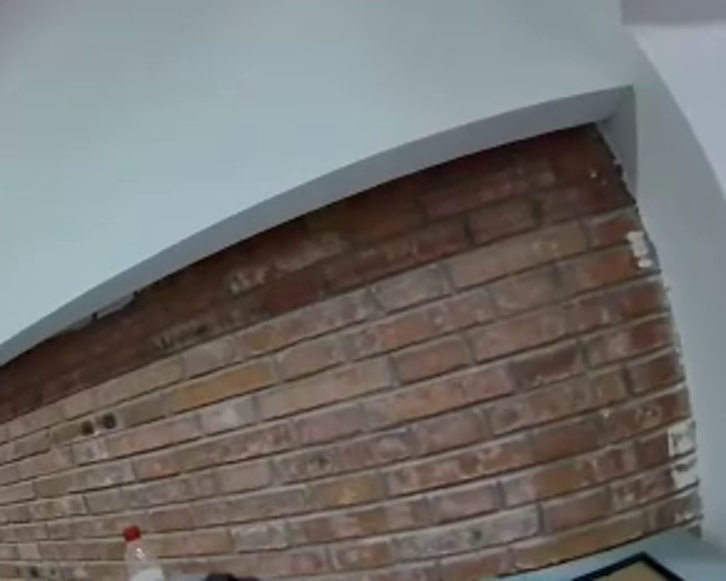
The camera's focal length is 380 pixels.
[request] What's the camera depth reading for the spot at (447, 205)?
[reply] Roughly 66.2 centimetres from the viewpoint.
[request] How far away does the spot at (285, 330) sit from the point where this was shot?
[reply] I'd estimate 63.9 centimetres.
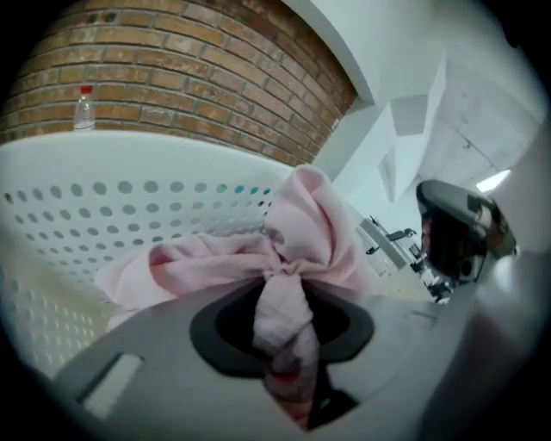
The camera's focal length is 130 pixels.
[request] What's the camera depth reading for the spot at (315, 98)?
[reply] Roughly 46.1 centimetres from the viewpoint.
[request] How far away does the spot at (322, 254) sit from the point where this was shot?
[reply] I'd estimate 11.3 centimetres.
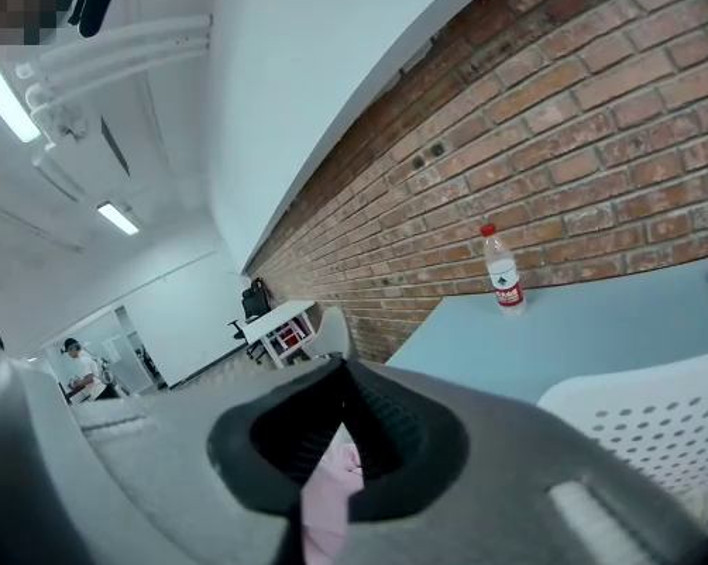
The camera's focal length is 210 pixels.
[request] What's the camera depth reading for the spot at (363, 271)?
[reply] Roughly 102.3 centimetres from the viewpoint.
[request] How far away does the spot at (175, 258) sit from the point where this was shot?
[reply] I'd estimate 324.9 centimetres.
